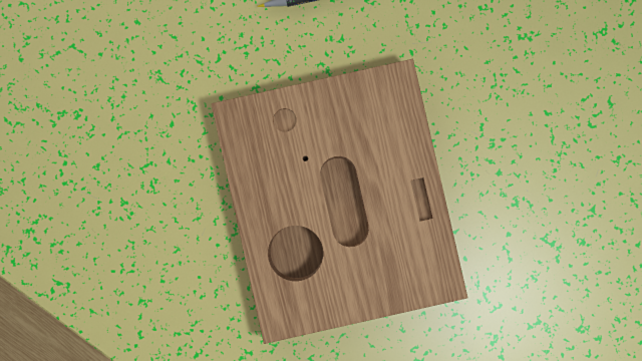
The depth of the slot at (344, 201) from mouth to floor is 1 inch.
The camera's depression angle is 88°.
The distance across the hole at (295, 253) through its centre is 2 inches.
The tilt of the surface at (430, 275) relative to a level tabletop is 0°.
